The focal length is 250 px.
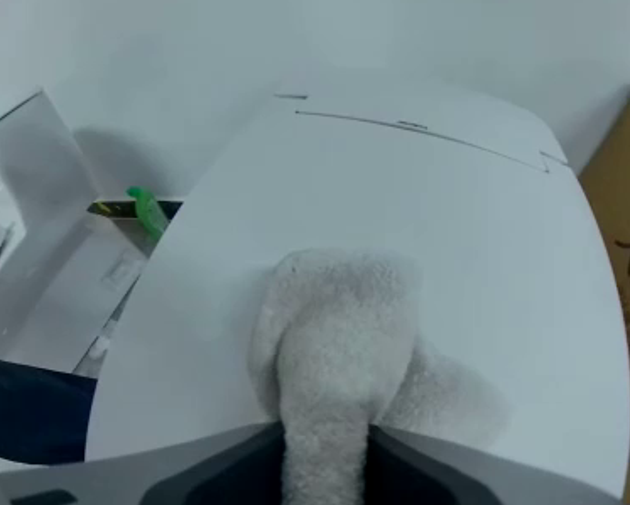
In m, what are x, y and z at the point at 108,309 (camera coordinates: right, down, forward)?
(-0.666, 0.157, 0.679)

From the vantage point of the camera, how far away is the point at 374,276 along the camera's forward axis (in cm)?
11.3

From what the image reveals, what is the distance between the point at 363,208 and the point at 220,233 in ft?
0.36

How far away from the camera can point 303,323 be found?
0.340 ft

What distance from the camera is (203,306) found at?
15.3 centimetres

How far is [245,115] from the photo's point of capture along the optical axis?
1.915 feet

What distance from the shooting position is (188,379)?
0.12m

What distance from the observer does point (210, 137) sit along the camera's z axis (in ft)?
2.11

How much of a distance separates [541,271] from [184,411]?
0.26 meters

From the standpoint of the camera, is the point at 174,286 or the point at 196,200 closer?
the point at 174,286

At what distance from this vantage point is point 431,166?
0.23 meters

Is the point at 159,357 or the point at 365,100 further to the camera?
the point at 365,100

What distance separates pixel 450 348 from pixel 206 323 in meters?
0.15

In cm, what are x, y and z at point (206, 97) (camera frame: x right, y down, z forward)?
(-25.5, -37.9, 56.0)

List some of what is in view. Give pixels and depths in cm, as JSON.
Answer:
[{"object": "cloth", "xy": [330, 375], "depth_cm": 9.1}]

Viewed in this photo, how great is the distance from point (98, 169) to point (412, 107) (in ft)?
3.44

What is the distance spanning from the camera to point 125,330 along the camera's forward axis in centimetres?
14.4

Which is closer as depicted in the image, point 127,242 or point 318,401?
point 318,401
